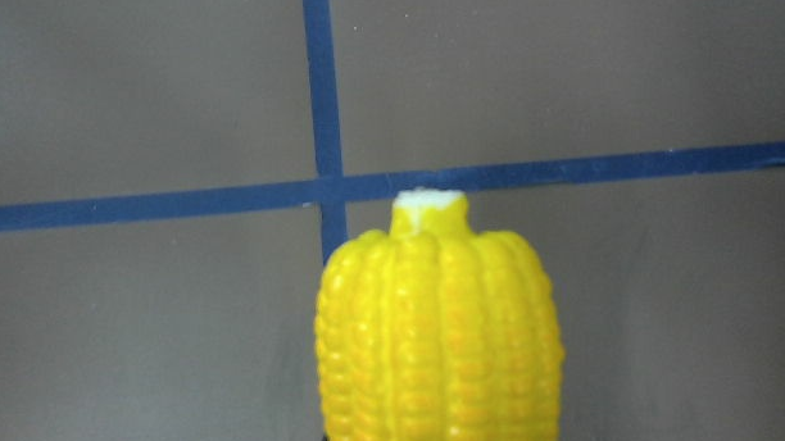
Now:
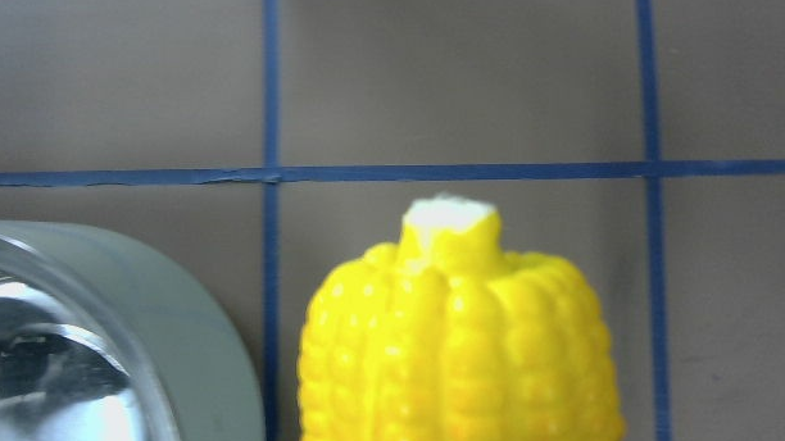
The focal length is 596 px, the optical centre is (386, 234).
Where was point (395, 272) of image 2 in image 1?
moved
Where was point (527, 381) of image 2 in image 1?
moved
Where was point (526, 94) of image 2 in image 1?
[115, 74]
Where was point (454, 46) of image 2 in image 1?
out of view
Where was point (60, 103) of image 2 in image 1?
out of view
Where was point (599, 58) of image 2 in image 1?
[235, 6]
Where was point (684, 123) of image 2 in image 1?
[381, 108]
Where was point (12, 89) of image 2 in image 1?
out of view
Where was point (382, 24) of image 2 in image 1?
out of view
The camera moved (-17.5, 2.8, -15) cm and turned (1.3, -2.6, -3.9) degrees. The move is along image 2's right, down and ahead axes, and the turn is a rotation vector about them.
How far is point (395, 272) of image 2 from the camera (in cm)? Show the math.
Same point in image 1: it moved, so can't triangulate
Depth ≈ 11.2 cm
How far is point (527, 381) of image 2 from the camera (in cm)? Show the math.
Same point in image 1: it moved, so can't triangulate
Depth ≈ 10.2 cm
